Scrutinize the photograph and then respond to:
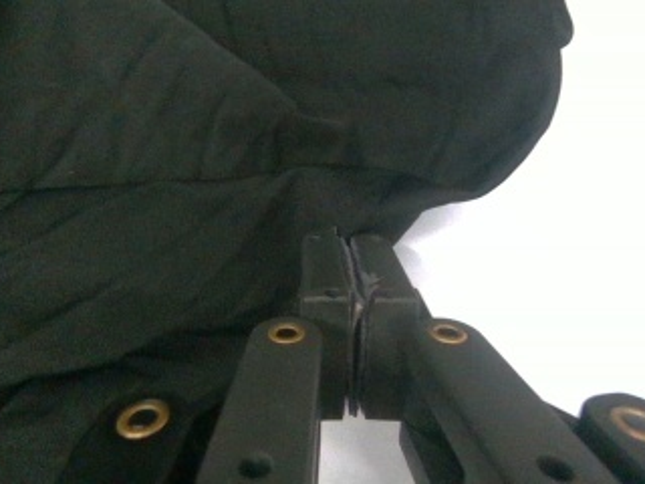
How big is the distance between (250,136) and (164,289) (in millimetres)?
62

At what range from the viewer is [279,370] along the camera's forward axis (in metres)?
0.06

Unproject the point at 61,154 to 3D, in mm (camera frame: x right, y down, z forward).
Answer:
(-93, -31, 151)

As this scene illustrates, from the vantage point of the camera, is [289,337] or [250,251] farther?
[250,251]

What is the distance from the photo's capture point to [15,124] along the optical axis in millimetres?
152

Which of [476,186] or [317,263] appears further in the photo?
[476,186]

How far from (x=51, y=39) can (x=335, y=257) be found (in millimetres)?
144

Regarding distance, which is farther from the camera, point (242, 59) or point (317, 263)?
point (242, 59)

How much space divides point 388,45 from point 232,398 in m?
0.14

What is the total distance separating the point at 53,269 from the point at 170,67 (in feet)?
0.26

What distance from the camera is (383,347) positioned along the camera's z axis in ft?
0.26

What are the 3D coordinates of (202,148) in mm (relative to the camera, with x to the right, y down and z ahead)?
(-43, -33, 154)

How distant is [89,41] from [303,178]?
95 millimetres

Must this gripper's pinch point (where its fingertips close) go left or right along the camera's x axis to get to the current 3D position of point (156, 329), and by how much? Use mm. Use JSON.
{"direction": "left", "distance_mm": 50}

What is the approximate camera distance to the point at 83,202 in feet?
0.48

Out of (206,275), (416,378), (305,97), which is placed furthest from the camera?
(305,97)

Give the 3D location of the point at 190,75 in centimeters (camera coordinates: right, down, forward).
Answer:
(-4.7, -6.0, 15.4)

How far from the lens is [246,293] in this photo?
136 mm

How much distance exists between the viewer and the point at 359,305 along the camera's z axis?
0.263 feet

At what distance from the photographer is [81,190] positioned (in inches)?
5.87

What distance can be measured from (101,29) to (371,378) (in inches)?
6.20

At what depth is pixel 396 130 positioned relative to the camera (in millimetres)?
154

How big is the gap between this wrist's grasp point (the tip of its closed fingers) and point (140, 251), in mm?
64

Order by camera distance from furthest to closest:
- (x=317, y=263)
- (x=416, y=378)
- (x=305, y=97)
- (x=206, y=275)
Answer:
(x=305, y=97)
(x=206, y=275)
(x=317, y=263)
(x=416, y=378)

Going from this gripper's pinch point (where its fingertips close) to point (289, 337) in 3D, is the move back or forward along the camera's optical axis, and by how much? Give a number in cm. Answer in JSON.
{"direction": "back", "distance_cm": 4.2}

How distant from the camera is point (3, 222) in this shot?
0.469ft

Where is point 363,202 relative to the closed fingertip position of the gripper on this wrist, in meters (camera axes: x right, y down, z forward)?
(0.011, -0.019, 0.033)
